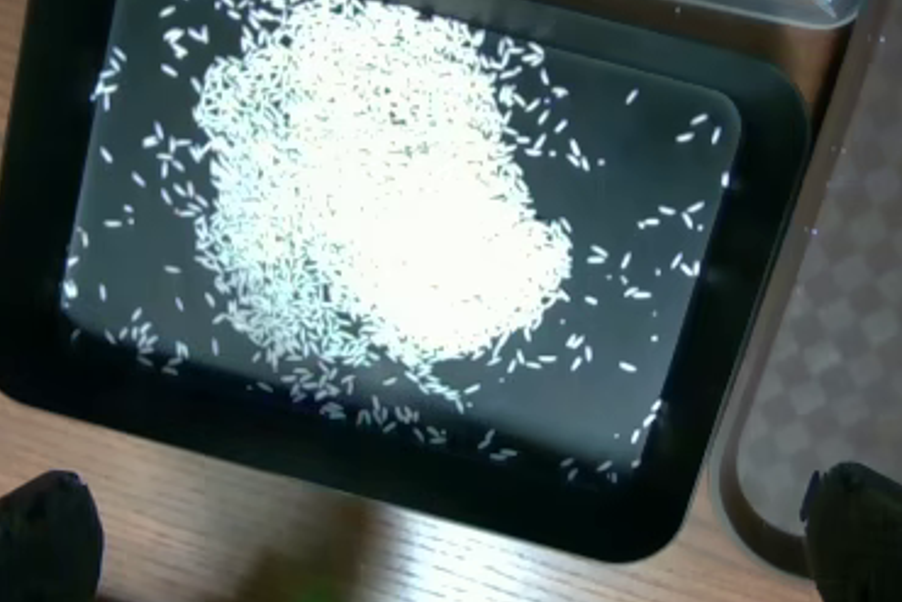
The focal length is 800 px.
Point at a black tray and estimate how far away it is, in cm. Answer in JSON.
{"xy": [603, 517], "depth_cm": 31.3}
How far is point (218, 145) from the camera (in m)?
0.312
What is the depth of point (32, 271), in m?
0.311
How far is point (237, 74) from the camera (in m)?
0.308
